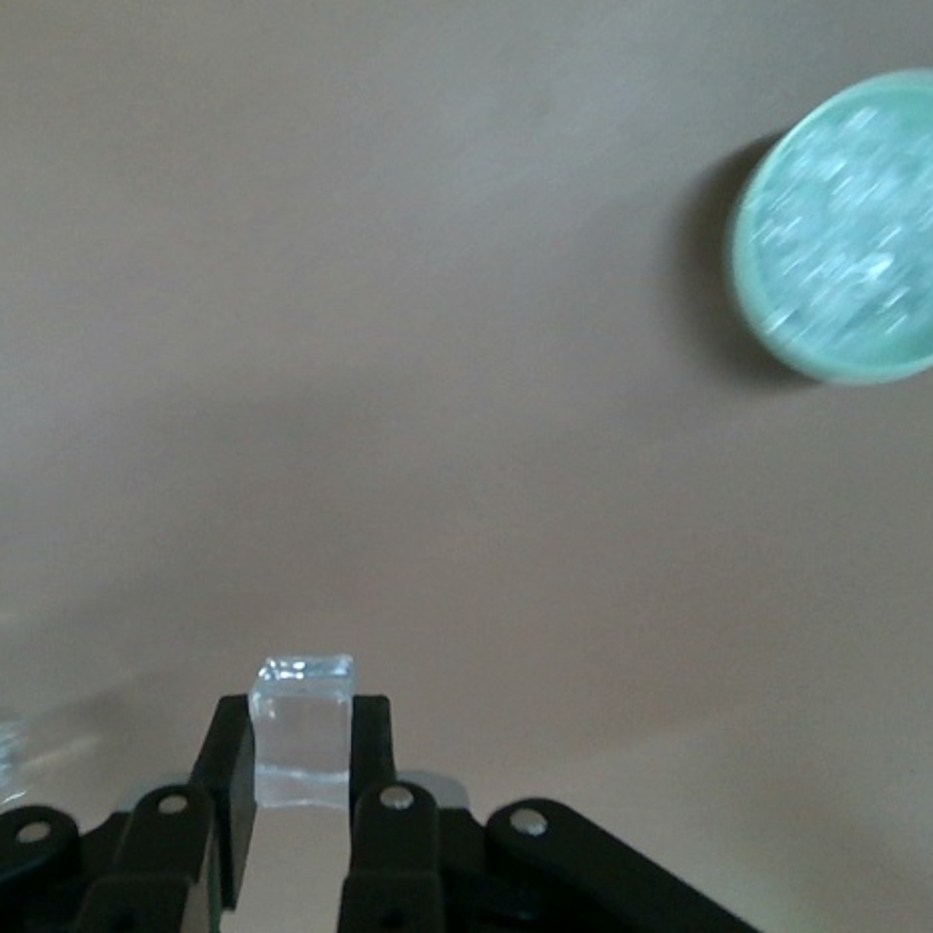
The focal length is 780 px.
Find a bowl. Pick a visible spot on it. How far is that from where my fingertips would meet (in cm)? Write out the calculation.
Where the fingertips would meet: at (302, 737), depth ≈ 16.4 cm
Bowl: at (869, 227), depth ≈ 37.5 cm
Ahead = object depth - fingertip depth = 37.5 - 16.4 = 21.1 cm
Right of the fingertips ≈ 26.2 cm
Down from the fingertips ≈ -17.0 cm
Total distance = √(ahead² + right² + down²) = √(21.1² + 26.2² + (-17.0)²) = 37.7 cm
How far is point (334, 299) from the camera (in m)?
0.424
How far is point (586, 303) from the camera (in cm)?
42.0
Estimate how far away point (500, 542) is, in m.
0.451
